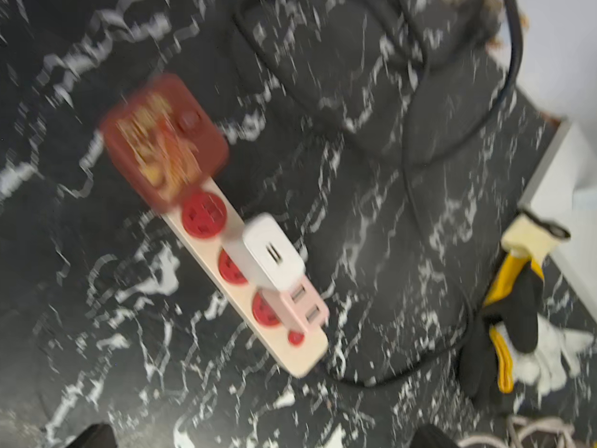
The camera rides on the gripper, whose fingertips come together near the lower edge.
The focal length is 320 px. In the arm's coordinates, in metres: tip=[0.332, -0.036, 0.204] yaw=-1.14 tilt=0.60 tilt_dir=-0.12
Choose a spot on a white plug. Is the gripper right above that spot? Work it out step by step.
White plug: pixel (261, 250)
Where the gripper would land: (191, 331)
Offset right in the picture ≈ 0.035 m
Offset up in the picture ≈ 0.061 m
Picture right, in the arm's axes = (cos(yaw), sin(yaw)) = (cos(-1.14), sin(-1.14)) = (0.418, -0.909)
Picture up, in the arm's axes = (-sin(yaw), cos(yaw)) = (0.909, 0.418)
Move = offset right × picture right + offset up × picture up = 0.035 × (0.418, -0.909) + 0.061 × (0.909, 0.418) = (0.070, -0.006) m
Target = tip + move = (0.332, -0.036) + (0.070, -0.006) = (0.402, -0.042) m
Length of the move = √(0.070² + (-0.006)²) = 0.070 m
Lined up (within 0.02 m)? 0.070 ≥ 0.02, so no
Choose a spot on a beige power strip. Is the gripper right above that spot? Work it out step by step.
Beige power strip: pixel (296, 357)
Where the gripper would land: (191, 331)
Offset right in the picture ≈ 0.087 m
Offset up in the picture ≈ -0.022 m
Picture right, in the arm's axes = (cos(yaw), sin(yaw)) = (cos(-1.14), sin(-1.14)) = (0.418, -0.909)
Picture up, in the arm's axes = (-sin(yaw), cos(yaw)) = (0.909, 0.418)
Move = offset right × picture right + offset up × picture up = 0.087 × (0.418, -0.909) + (-0.022) × (0.909, 0.418) = (0.016, -0.088) m
Target = tip + move = (0.332, -0.036) + (0.016, -0.088) = (0.348, -0.124) m
Length of the move = √(0.016² + (-0.088)²) = 0.089 m
Lined up (within 0.02 m)? 0.089 ≥ 0.02, so no
